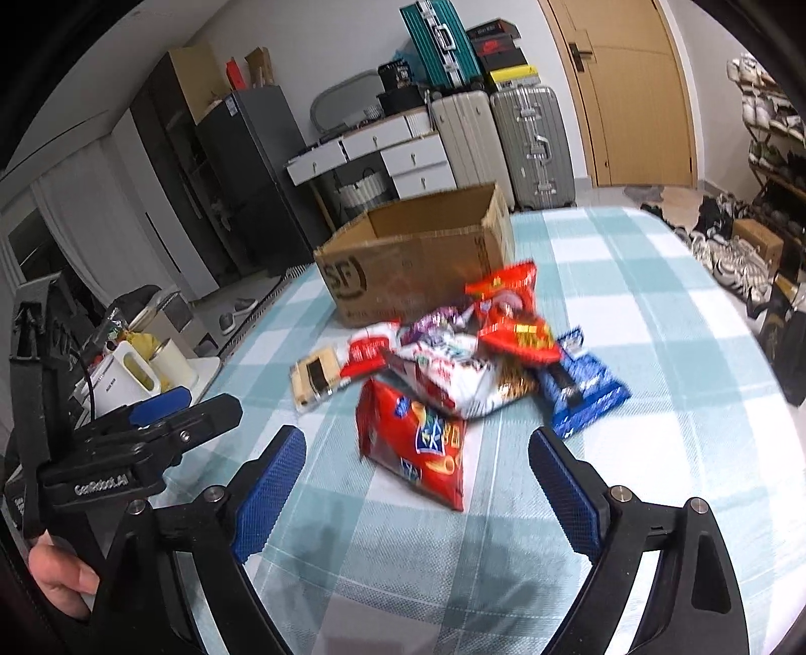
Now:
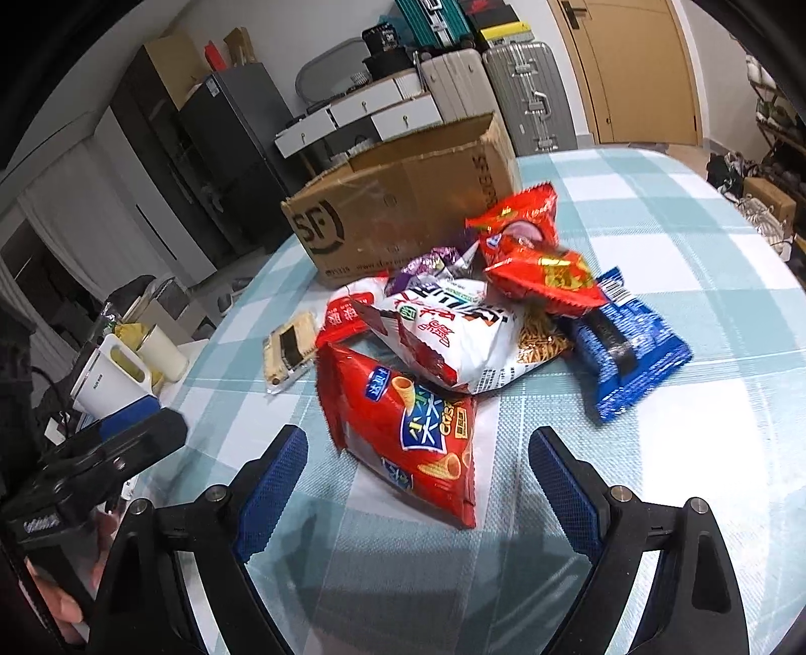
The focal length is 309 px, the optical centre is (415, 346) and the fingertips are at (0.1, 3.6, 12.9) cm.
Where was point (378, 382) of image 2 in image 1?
[402, 405]
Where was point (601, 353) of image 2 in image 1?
[556, 393]
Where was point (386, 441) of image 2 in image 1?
[405, 446]
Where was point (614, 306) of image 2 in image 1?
[570, 359]
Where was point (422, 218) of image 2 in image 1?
[431, 279]
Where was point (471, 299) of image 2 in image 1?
[466, 351]
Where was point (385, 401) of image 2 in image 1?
[406, 418]
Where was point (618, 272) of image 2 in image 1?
[579, 331]
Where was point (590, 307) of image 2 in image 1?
[549, 361]
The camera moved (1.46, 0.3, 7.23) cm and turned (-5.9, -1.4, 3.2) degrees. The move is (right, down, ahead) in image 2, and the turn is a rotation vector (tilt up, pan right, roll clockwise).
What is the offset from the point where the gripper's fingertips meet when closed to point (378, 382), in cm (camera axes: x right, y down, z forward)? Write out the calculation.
Same point in image 1: (402, 405)
Lens distortion: small
Without the rotation = (402, 405) rotated by (5.9, 1.4, -3.2) degrees = (412, 373)
Shift in x = 412 − 378 = 34 px
Pixels from centre = 412 − 415 = -3 px
Depth = (focal length × move right − pixels from centre × move ahead) ÷ shift = (309 × 1.46 − (-3) × 7.23) ÷ 34 = (451.14 − (-21.69)) ÷ 34 = 472.83 ÷ 34 = 13.9 cm
Right of the camera = (x − centre x) × depth ÷ focal length = (378 − 415) × 13.9 ÷ 309 = -1.7 cm
Down from the camera = (y − centre y) × depth ÷ focal length = (382 − 346) × 13.9 ÷ 309 = 1.6 cm
Offset = (right, down, depth) − fingertips = (-1.7, 1.6, 13.9) − (0.1, 3.6, 12.9) = (-1.8, -2.0, 1.0) cm
If I closed now, would that point be between the fingertips? maybe
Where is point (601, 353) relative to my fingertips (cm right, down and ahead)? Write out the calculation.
Same point in image 1: (556, 393)
Lens distortion: too large to triangulate
Estimated depth ≈ 14.6 cm
Right of the camera ≈ 10.1 cm
Down from the camera ≈ 0.4 cm
Offset = (right, down, depth) − fingertips = (10.1, 0.4, 14.6) − (0.1, 3.6, 12.9) = (10.0, -3.2, 1.7) cm
If I closed now, would that point be between the fingertips? no
